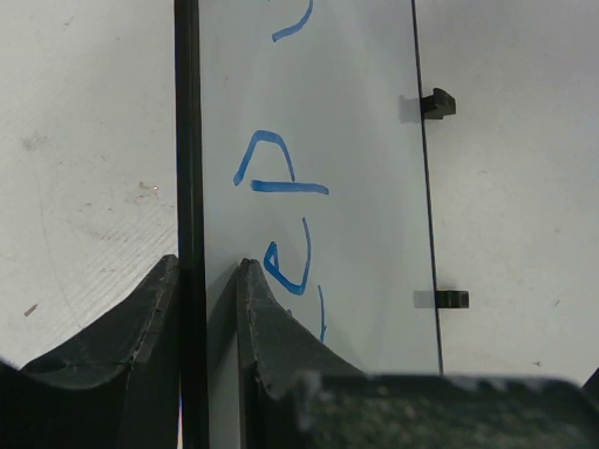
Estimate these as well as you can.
Which object lies further away from the lens, the point at (469, 277) or the point at (155, 272)?
the point at (469, 277)
How far is the point at (359, 1) from where the picture was taken?
approx. 11.4 inches
Straight-line distance, the point at (307, 238) to the point at (469, 277)?
approx. 10.3 inches
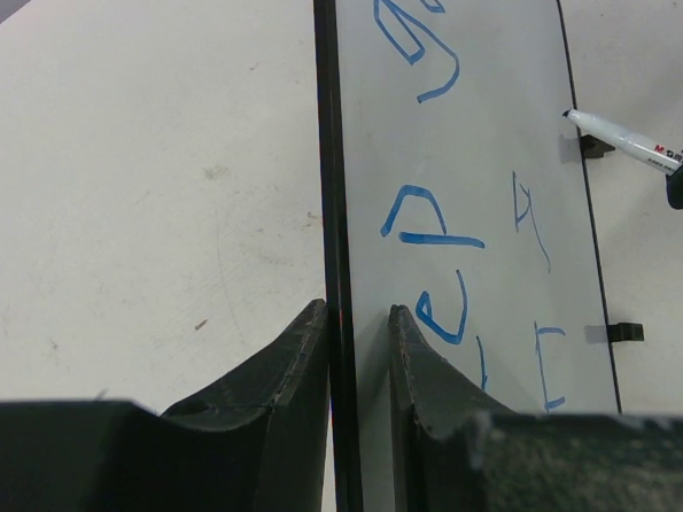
Which object lies further away from the lens, the point at (378, 167) or the point at (646, 231)?
the point at (646, 231)
How far is the point at (546, 293) from where the picture was taken?
approx. 10.0 inches
Straight-line distance, the point at (196, 18) to the point at (546, 293)?
approx. 15.6 inches
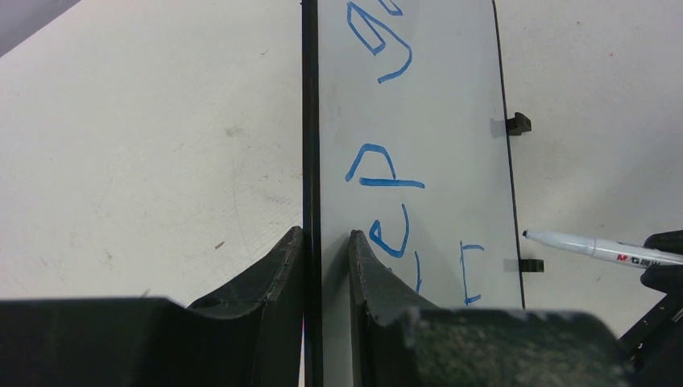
Which object lies further away from the lens, the point at (661, 87) or the point at (313, 117)?
the point at (661, 87)
How far is the point at (51, 265) from where the picture was taken?
approx. 15.0 inches
Straight-line distance, the point at (51, 265) to the point at (313, 117)?
approx. 16.0 inches
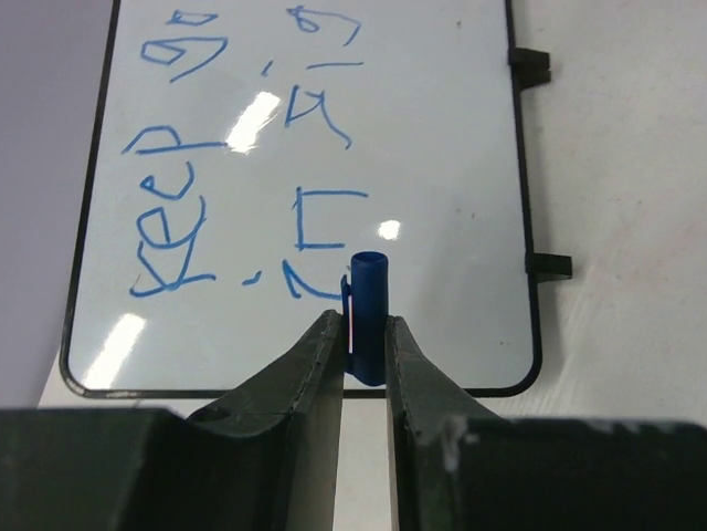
Which object lies further away from the lens, the point at (228, 318) or the point at (257, 381)?
the point at (228, 318)
How far is the point at (407, 139) from where the picture was taken?
approx. 12.8 inches
Straight-line distance, the point at (228, 318) to the point at (626, 127)?
approx. 11.5 inches
